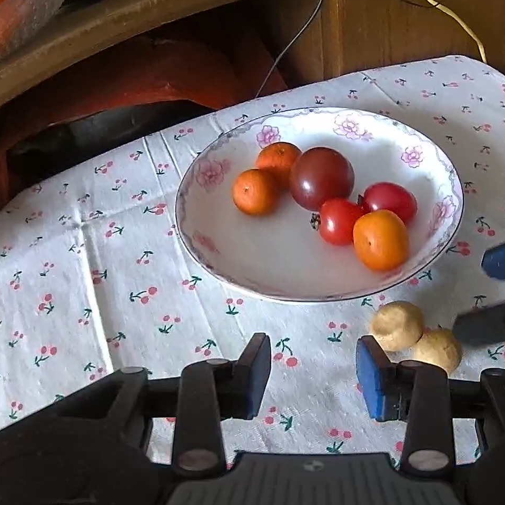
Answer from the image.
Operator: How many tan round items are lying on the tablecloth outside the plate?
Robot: Two
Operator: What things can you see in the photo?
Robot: A flowered plate, small round fruits or tomatoes, two tan round items, a cherry-print tablecloth and gripper fingers
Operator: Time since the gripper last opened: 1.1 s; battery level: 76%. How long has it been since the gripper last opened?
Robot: 1.1 s
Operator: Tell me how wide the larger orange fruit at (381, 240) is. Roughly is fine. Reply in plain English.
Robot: A grasp on the larger orange fruit at (381, 240) requires a jaw opening of about 3 centimeters.
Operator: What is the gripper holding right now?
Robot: Nothing
